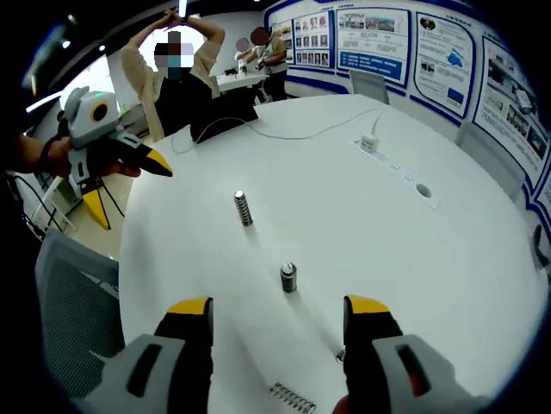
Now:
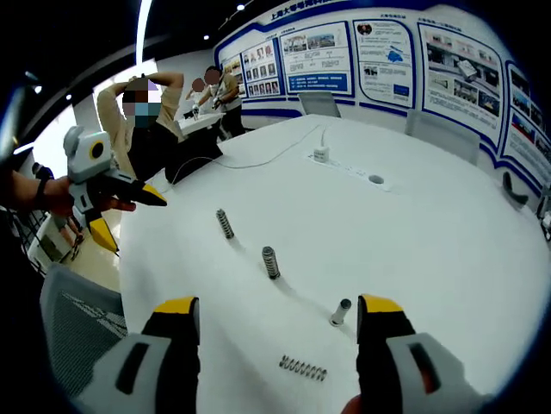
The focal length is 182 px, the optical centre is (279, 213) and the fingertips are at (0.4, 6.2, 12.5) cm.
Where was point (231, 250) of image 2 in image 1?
[246, 242]
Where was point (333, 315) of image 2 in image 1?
[341, 350]
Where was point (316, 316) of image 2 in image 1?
[321, 346]
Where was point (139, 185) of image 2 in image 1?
[143, 150]
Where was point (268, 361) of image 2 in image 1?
[261, 382]
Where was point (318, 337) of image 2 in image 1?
[317, 369]
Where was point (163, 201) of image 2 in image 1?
[169, 171]
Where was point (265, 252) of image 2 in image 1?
[286, 270]
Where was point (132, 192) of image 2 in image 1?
[136, 158]
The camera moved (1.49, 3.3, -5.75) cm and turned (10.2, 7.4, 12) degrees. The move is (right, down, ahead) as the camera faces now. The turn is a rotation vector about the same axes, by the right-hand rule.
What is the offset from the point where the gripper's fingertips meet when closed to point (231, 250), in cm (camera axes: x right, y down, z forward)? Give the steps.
In image 1: (246, 242)
Lens distortion: small
With the camera's turn undone = (246, 242) rotated by (-10.2, -7.4, -12) degrees = (230, 287)
Disparity in y = 287 - 250 = 37 px
Pixels from centre = 287 - 213 = 74 px
Depth = (focal length * move down - pixels from centre * move ahead) / disparity = (182 * 3.3 - 74 * (-5.75)) / 37 = (600.6 - (-425.5)) / 37 = 1026.1 / 37 = 27.7 cm
Right of the camera ≈ -7.6 cm
Down from the camera ≈ 5.8 cm
From the fingertips = (right, down, depth) - fingertips = (-7.6, 5.8, 27.7) - (0.4, 6.2, 12.5) = (-8.0, -0.4, 15.2) cm
Between the fingers? no
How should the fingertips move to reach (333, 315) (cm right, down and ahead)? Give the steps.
In image 1: (341, 350)
Lens distortion: too large to triangulate
Depth by eye ≈ 17.3 cm
Right of the camera ≈ 6.1 cm
Down from the camera ≈ 11.3 cm
From the fingertips = (right, down, depth) - fingertips = (6.1, 11.3, 17.3) - (0.4, 6.2, 12.5) = (5.7, 5.1, 4.8) cm
Between the fingers? no
